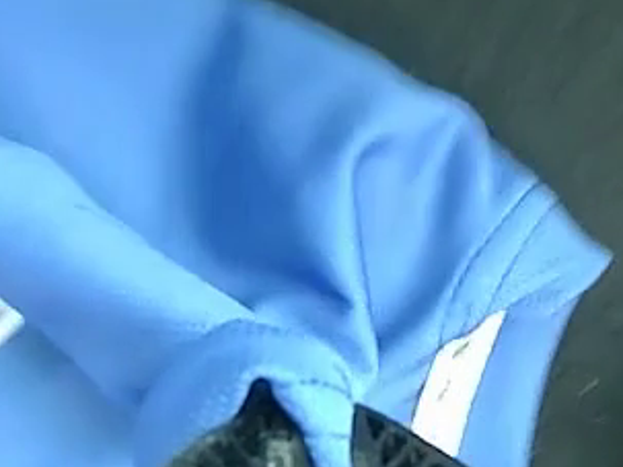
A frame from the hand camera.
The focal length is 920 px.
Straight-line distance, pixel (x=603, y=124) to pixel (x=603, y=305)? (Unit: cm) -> 4.4
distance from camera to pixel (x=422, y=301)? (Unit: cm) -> 19.8
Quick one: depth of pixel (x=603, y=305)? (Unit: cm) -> 22.0
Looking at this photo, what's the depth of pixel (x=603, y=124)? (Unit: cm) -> 22.0
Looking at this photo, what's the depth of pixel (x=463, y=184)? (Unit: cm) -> 20.0
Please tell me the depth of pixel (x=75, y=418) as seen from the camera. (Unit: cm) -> 19.9
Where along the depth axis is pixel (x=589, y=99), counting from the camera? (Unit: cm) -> 22.0
